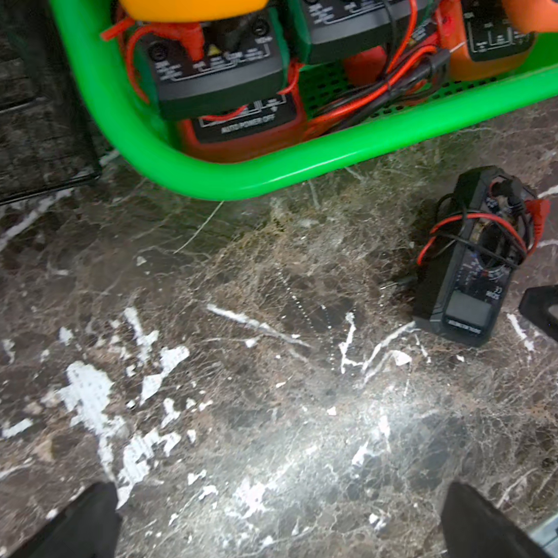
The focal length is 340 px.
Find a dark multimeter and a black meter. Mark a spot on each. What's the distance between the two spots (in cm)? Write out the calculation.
Dark multimeter: at (477, 28), depth: about 25.8 cm
Black meter: at (487, 232), depth: about 25.0 cm
Offset in the image plane: about 14.4 cm
Depth offset = 25.8 - 25.0 = 0.8 cm
Straight-line distance = sqrt(offset in the image plane^2 + depth offset^2) = sqrt(14.4^2 + 0.8^2) = 14.4 cm
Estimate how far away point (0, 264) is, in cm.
23.9
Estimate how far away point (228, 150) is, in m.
0.224
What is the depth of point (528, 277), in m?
0.309
